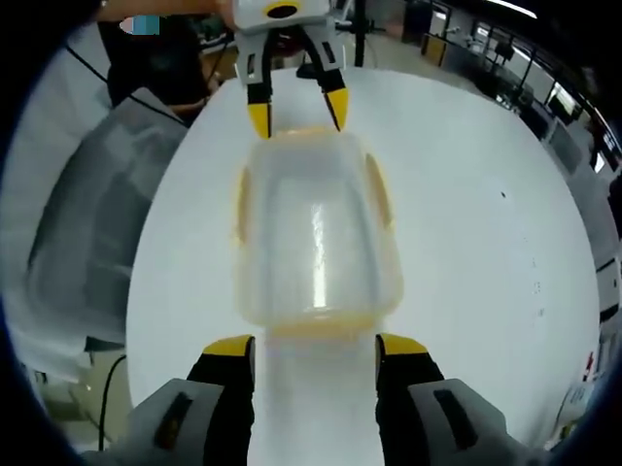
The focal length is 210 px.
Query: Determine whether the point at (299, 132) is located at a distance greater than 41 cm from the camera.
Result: no
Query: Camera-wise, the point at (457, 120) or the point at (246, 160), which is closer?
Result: point at (246, 160)
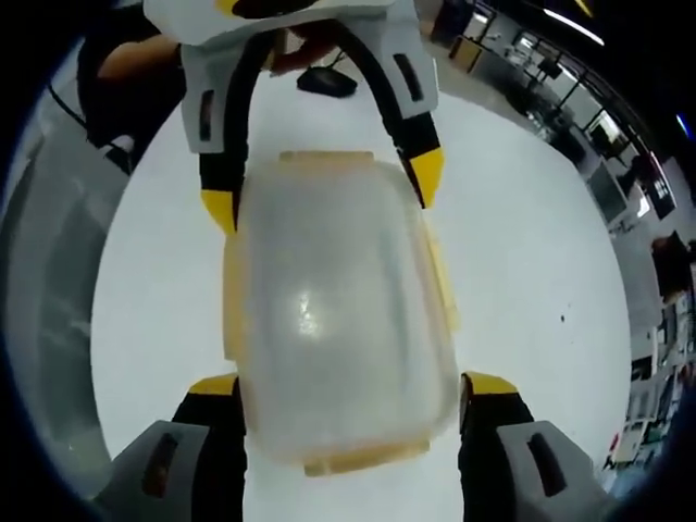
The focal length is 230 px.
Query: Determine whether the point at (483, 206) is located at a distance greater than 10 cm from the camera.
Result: yes
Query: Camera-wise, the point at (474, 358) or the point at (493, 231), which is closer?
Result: point at (474, 358)
